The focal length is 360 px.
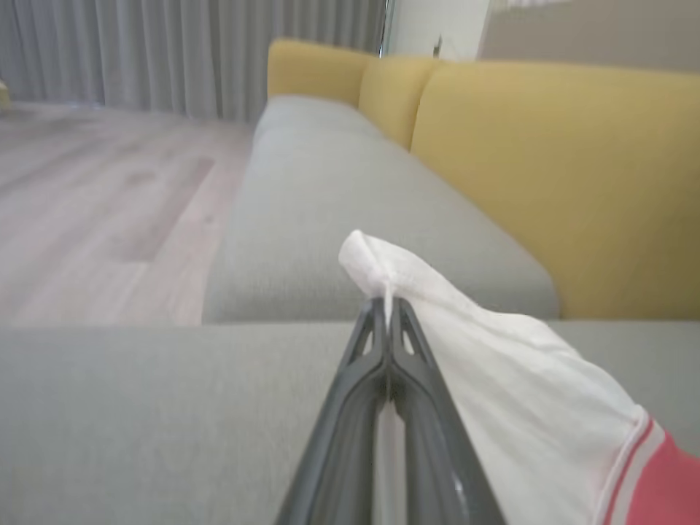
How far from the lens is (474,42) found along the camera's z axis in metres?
1.62

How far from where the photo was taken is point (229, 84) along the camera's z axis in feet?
10.77

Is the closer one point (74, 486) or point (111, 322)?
point (74, 486)

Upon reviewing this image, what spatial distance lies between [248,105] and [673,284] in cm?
352.9

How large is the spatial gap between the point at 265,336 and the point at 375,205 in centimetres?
39.8

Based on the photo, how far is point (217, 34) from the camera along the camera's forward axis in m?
3.10

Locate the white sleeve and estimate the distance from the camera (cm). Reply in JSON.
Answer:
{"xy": [429, 305], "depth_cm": 11.1}

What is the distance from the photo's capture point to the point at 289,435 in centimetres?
23.1

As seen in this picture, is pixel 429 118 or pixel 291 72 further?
pixel 291 72

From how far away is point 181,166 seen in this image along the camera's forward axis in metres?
1.98

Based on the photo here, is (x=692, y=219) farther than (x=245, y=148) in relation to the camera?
No

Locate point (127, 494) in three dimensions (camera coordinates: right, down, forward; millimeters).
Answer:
(-120, 126, 193)

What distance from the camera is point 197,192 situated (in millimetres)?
1681

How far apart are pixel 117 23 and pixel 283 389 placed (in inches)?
149.44

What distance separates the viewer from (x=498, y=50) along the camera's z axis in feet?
4.69

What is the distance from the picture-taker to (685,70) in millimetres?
686

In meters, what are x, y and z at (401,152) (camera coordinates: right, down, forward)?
(0.179, -0.380, 1.230)

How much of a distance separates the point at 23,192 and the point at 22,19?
245.4 centimetres
